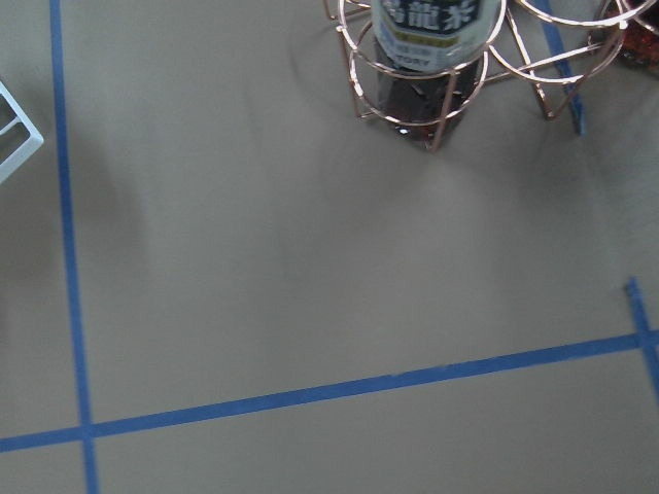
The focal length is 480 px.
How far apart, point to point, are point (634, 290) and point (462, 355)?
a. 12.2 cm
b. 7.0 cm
a.

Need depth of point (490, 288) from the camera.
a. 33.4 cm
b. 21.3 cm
a.

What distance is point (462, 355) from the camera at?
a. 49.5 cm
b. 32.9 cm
b.

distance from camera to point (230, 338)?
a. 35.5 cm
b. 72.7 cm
a.

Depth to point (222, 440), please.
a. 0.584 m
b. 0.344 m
b.

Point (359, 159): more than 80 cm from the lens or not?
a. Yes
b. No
b.

